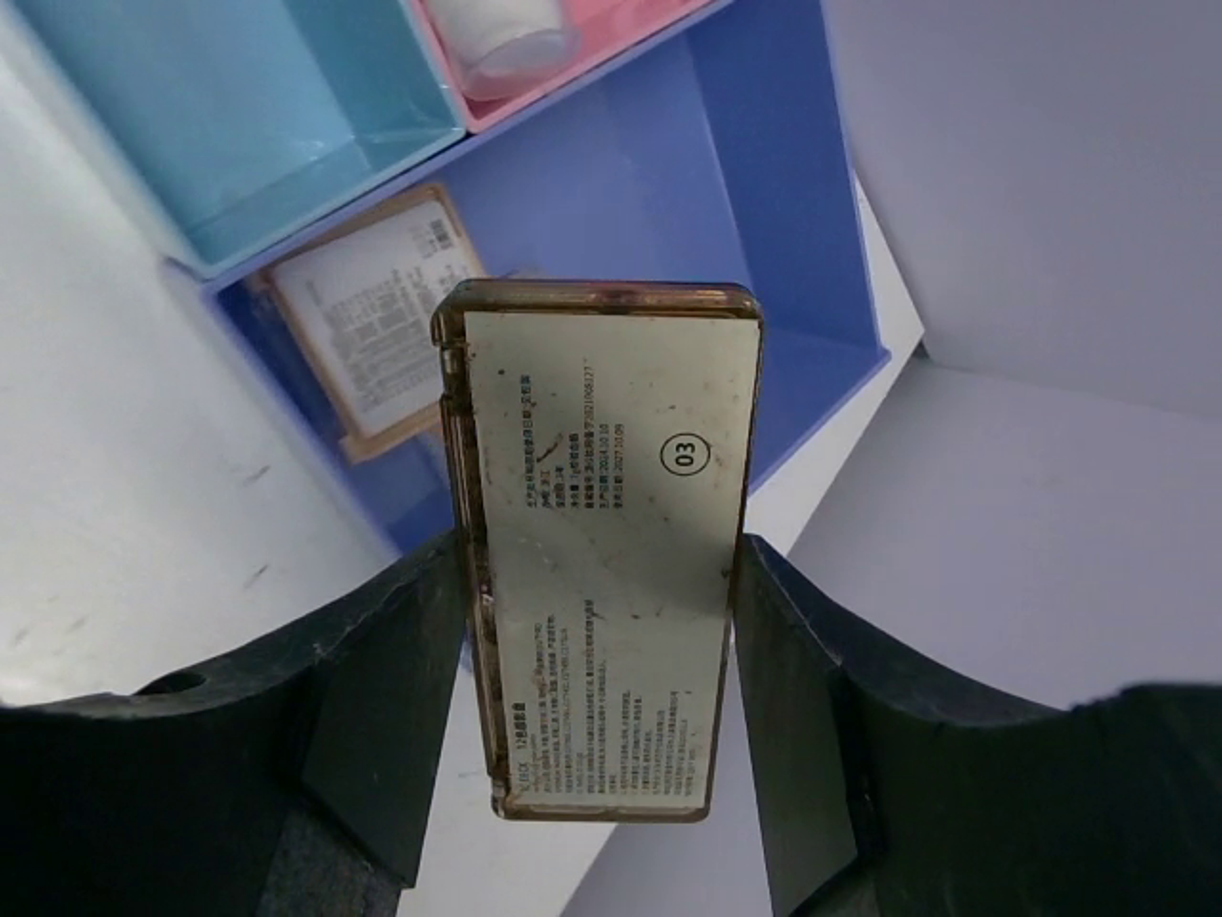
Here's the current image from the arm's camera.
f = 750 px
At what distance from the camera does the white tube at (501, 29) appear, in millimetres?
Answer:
174 mm.
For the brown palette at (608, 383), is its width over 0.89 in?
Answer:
Yes.
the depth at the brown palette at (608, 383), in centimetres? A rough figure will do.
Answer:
12 cm.
